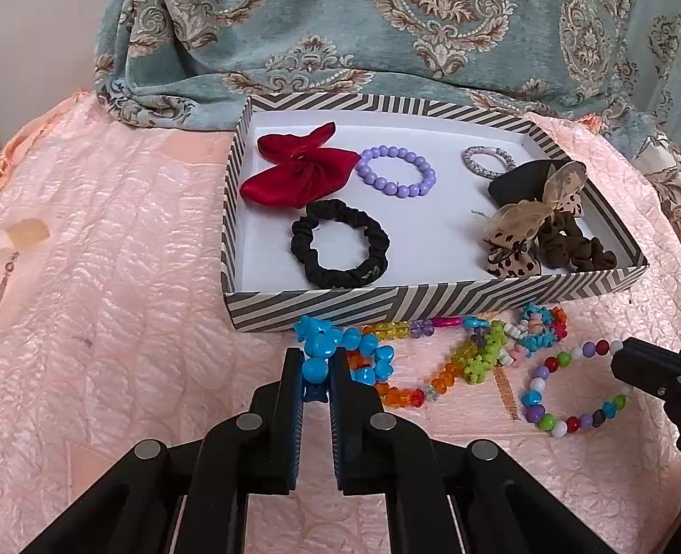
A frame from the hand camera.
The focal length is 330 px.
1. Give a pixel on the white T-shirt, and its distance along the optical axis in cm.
not found
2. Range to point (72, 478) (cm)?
roughly 9.4 centimetres
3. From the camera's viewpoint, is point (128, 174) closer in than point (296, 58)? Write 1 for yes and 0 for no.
1
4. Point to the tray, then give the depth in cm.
(318, 307), 15.0 centimetres
